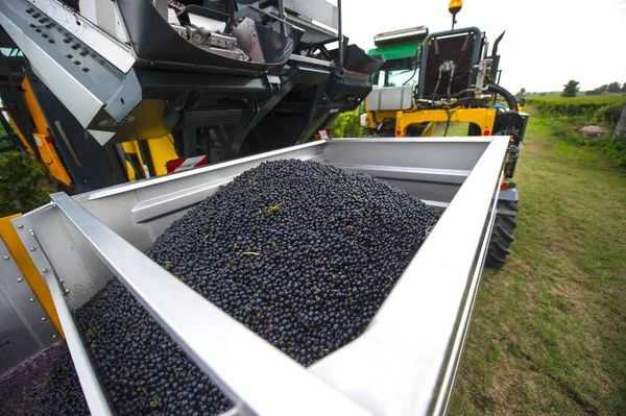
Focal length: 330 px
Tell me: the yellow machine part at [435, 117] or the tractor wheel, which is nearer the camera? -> tractor wheel
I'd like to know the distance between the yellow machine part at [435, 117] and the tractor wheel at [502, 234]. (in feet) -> 5.9
